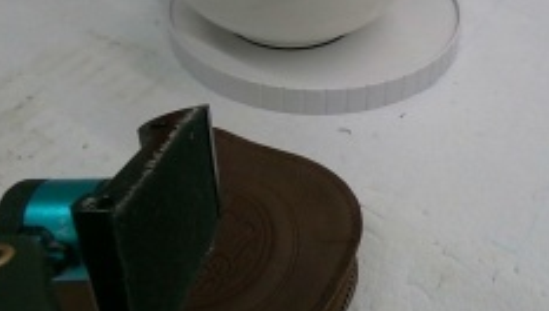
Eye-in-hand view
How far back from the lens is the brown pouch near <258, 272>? Around 6.2 in.
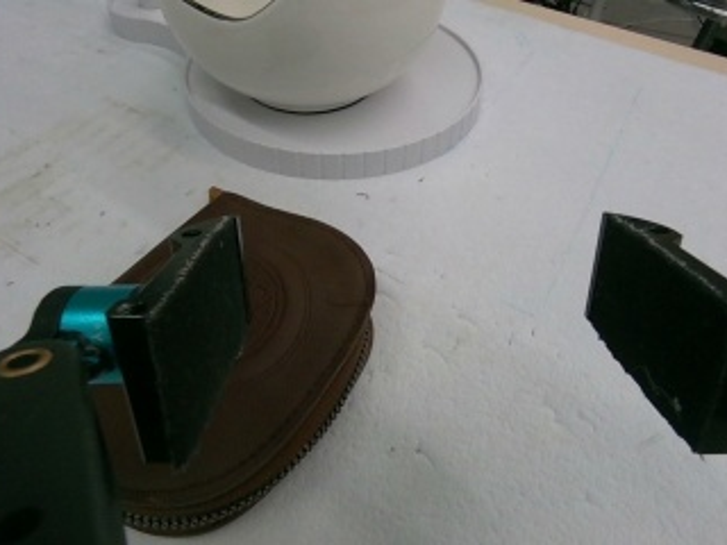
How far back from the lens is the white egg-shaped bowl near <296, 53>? Around 7.8 in.
